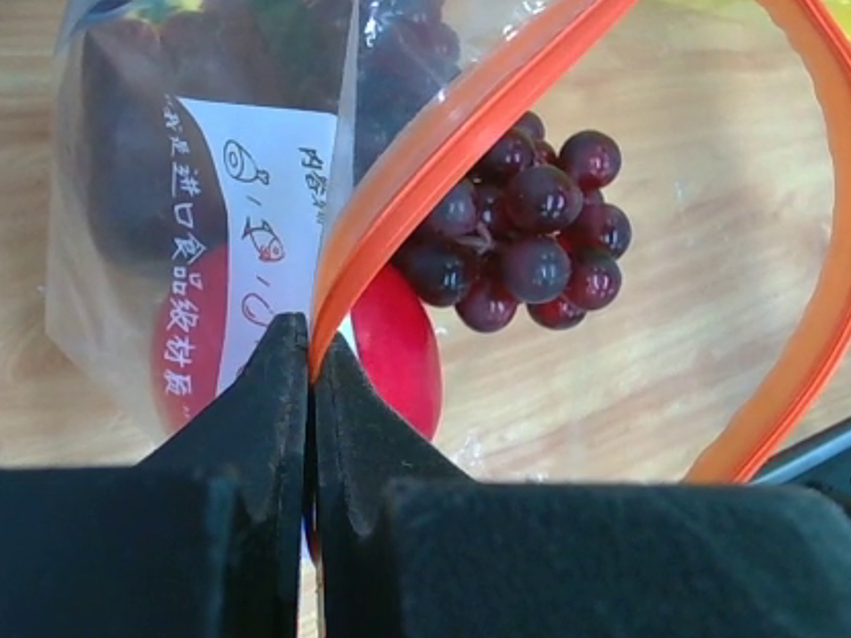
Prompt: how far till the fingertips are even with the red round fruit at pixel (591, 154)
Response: about 0.09 m

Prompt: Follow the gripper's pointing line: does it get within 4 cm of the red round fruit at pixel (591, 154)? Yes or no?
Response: no

